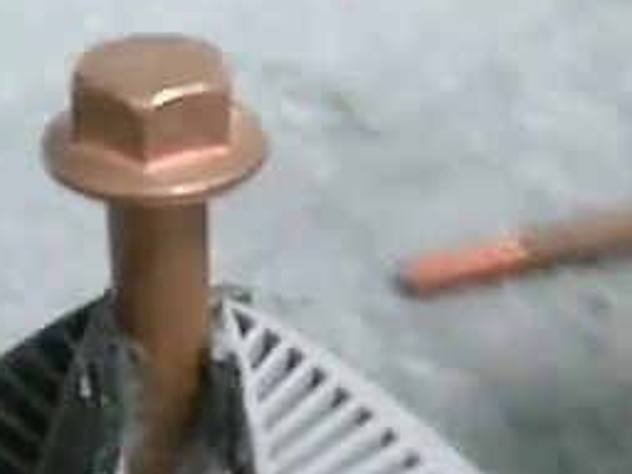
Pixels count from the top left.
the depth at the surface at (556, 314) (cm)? 25.1 centimeters
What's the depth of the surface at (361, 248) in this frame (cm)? 27.7 centimeters
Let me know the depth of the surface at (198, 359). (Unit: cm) 11.7 centimeters
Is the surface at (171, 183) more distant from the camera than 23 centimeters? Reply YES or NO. NO
